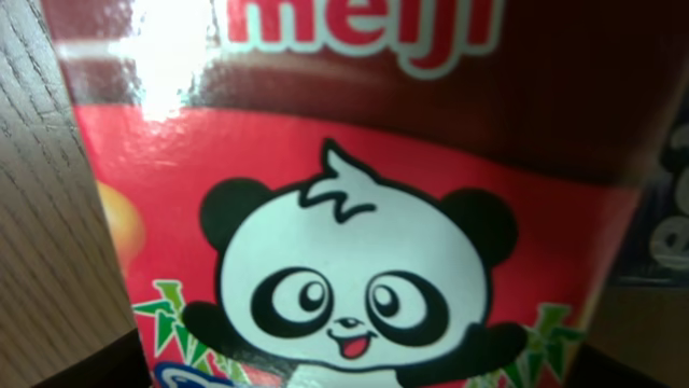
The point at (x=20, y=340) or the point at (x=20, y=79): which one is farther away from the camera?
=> the point at (x=20, y=340)
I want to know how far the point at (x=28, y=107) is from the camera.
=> 7.8 cm.
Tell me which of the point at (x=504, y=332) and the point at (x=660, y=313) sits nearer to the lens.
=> The point at (x=504, y=332), by the look of it.
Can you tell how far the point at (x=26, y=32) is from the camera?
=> Maybe 7.1 cm.
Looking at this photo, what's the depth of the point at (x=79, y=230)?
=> Looks like 9.0 cm.
